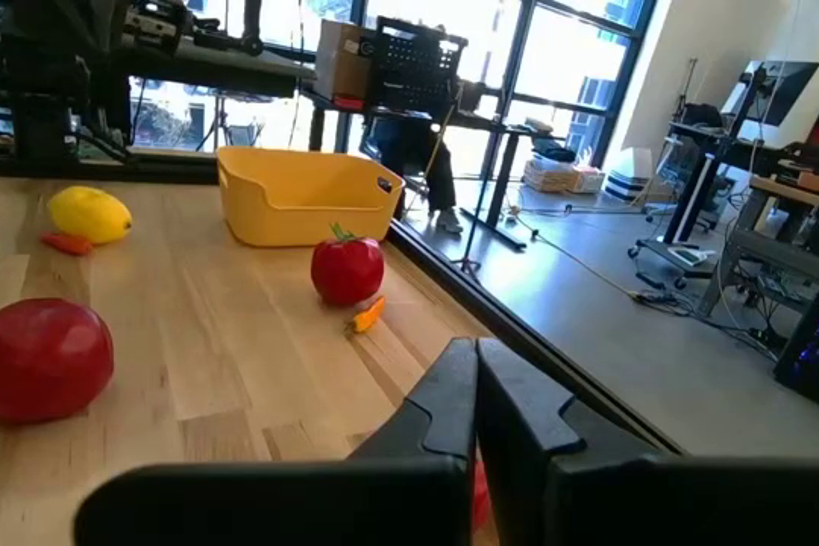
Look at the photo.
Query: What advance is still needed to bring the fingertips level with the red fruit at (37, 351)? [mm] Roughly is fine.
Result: 124 millimeters
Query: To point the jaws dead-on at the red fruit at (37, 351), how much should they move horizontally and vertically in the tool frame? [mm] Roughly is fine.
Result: 216 millimeters to the left and 69 millimeters down
